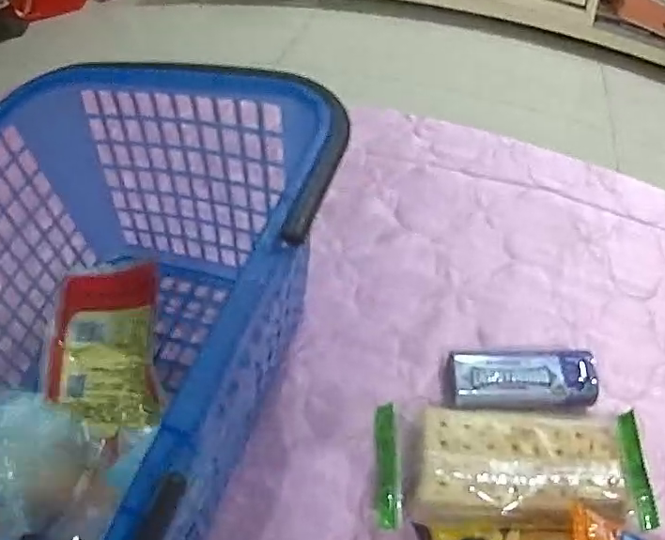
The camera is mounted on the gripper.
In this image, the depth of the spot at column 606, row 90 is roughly 49.3 inches.
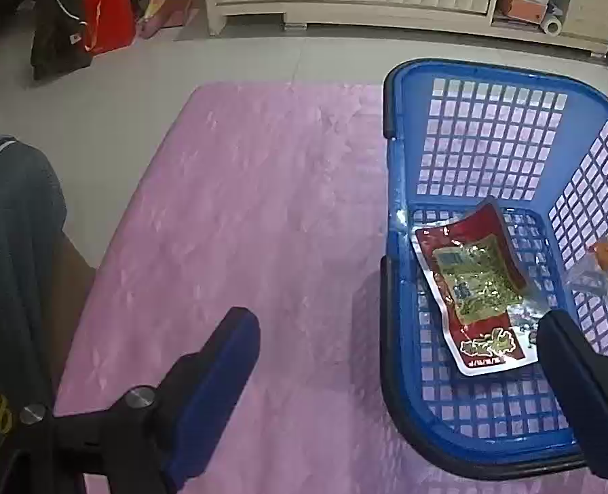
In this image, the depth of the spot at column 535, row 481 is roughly 8.0 inches.
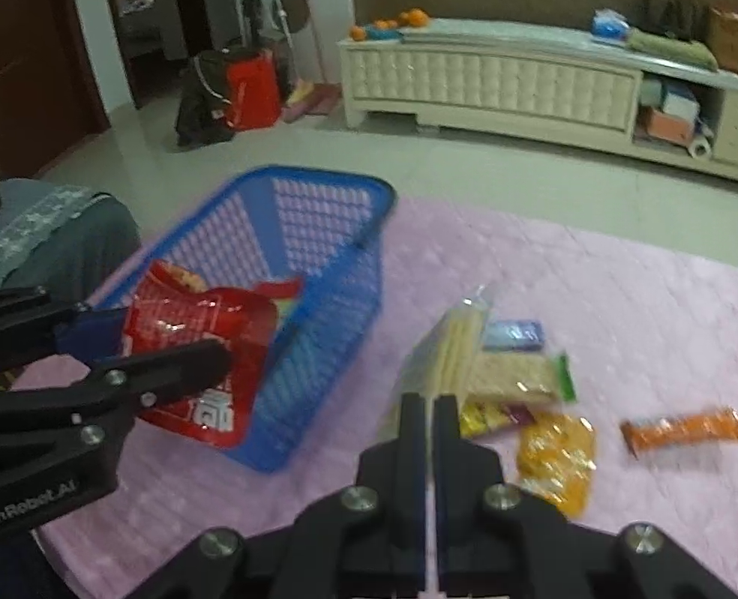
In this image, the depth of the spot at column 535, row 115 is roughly 58.1 inches.
